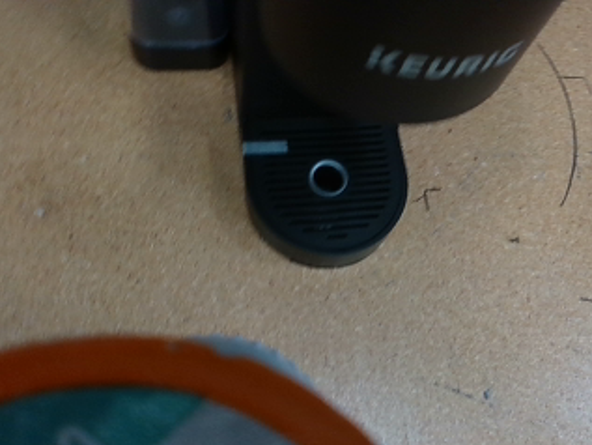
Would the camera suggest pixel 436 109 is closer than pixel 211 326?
Yes

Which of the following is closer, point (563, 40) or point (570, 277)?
point (570, 277)

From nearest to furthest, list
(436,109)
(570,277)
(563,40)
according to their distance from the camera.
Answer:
(436,109) < (570,277) < (563,40)

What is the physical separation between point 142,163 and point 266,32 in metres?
0.217

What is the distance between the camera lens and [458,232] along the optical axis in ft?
1.433

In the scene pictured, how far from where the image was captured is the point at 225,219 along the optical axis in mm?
421

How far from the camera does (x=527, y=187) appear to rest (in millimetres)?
457

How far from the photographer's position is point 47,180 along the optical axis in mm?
417

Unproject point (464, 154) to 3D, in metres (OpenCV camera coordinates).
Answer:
(0.136, -0.055, 0.462)

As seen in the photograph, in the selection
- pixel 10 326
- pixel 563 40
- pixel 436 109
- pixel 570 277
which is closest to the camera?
pixel 436 109

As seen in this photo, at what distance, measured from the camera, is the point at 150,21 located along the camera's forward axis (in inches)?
16.34

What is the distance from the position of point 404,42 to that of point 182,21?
27.2cm

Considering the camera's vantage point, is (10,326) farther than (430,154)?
No

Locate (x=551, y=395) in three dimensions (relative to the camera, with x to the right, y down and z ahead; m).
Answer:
(0.178, 0.120, 0.398)

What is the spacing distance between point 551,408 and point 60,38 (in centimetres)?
46.0

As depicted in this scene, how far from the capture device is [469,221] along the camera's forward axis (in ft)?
1.447

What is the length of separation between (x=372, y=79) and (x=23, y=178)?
30.4 centimetres

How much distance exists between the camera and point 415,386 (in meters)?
0.391

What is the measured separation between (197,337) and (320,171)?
0.144 m

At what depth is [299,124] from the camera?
0.422 meters

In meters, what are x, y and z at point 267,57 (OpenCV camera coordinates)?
(-0.017, -0.102, 0.354)

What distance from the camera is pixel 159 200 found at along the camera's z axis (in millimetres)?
421

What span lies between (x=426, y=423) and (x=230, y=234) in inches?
7.36
